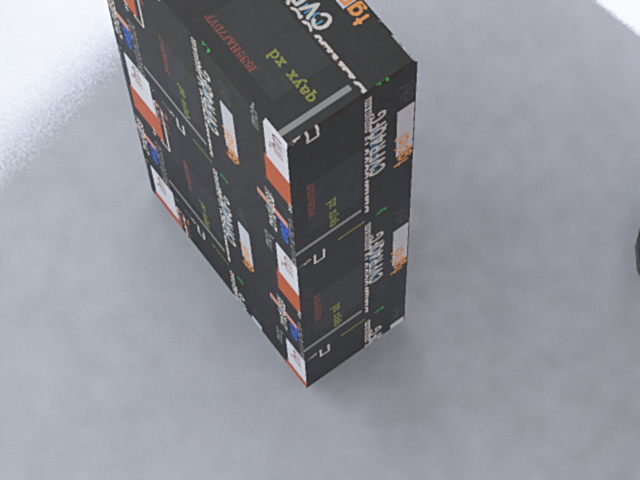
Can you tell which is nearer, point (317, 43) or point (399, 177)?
point (317, 43)

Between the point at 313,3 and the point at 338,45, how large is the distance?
1.3 centimetres

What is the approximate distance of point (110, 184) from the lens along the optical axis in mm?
627

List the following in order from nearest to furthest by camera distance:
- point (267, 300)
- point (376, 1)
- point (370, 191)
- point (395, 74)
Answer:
point (395, 74), point (370, 191), point (267, 300), point (376, 1)

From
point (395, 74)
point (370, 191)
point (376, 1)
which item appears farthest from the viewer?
point (376, 1)

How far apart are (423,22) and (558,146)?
2.51 inches

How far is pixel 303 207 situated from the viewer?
0.48m

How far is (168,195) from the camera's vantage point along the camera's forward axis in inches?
23.82

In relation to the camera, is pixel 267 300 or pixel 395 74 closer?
pixel 395 74

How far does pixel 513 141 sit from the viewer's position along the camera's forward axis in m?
0.63

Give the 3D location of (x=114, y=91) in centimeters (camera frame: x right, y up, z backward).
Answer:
(-6.8, 4.9, -64.0)

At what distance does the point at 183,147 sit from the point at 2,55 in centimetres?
13.0

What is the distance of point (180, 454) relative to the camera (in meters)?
0.59

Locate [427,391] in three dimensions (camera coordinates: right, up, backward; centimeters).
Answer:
(3.3, -4.7, -59.6)

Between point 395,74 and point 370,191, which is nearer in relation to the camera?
point 395,74

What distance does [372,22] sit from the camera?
45.5 cm

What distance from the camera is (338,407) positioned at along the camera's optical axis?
1.950ft

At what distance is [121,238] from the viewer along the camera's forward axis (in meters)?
0.62

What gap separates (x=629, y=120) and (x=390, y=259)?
0.405ft

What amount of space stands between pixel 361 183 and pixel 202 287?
134 millimetres

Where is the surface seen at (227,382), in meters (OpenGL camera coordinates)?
(-0.029, -0.044, -0.598)

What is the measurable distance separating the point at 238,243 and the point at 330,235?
5.6cm

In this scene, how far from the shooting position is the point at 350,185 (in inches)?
19.13
